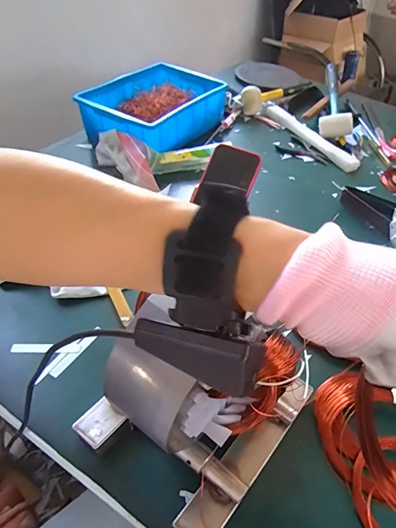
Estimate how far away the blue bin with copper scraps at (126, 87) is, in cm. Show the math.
Endpoints: (86, 134), (227, 86)
Actual size ≈ 32.9 cm
Apparent size = sqrt((227 - 86)^2 + (134 - 86)^2) = 149 px
Focal length ≈ 370 px
Depth = focal length * actual size / apparent size = 370 * 32.9 / 149 = 81.7 cm
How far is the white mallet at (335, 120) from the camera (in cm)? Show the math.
Endpoints: (333, 64), (324, 138)
Actual size ≈ 18.5 cm
Apparent size = sqrt((333 - 324)^2 + (138 - 64)^2) = 75 px
Depth = focal length * actual size / apparent size = 370 * 18.5 / 75 = 91.3 cm
